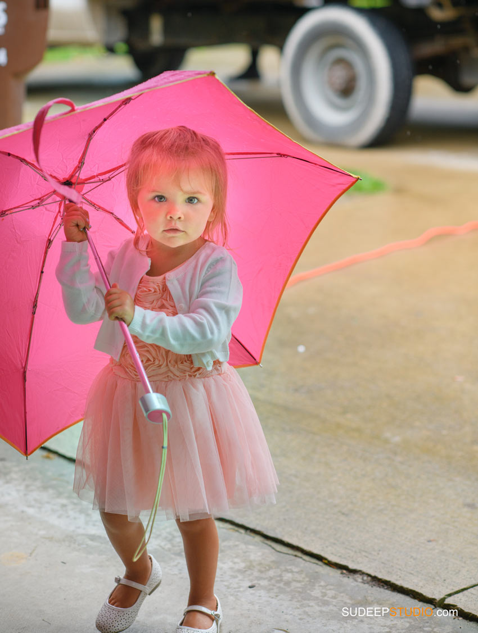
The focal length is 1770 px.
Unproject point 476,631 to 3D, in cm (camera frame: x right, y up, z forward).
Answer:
(57, -75, 423)

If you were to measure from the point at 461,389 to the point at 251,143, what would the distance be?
10.3 feet

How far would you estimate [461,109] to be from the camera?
2153 centimetres

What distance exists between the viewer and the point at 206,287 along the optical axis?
3.82 m

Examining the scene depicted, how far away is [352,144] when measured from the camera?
15984mm

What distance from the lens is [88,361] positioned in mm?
4457

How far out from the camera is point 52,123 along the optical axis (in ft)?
11.5

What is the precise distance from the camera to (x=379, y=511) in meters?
5.35

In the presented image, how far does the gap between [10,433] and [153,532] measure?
3.05 ft

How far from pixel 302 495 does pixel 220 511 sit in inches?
65.6

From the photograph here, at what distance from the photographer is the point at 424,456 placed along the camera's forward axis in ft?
19.8

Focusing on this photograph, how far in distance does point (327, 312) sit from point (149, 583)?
14.6 feet

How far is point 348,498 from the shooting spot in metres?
5.50

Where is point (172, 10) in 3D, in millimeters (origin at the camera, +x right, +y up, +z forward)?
(-699, 3213, 18516)

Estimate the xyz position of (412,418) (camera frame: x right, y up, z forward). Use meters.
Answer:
(0.65, -0.38, 6.61)

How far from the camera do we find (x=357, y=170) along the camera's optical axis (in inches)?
566

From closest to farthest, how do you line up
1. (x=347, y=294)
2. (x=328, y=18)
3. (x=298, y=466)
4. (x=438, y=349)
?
1. (x=298, y=466)
2. (x=438, y=349)
3. (x=347, y=294)
4. (x=328, y=18)

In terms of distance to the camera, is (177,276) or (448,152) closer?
(177,276)

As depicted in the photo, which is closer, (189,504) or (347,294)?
(189,504)

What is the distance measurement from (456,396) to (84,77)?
64.8 feet

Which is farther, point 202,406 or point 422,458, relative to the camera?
point 422,458

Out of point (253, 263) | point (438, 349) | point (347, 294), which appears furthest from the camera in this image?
point (347, 294)

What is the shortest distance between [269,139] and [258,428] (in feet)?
2.24
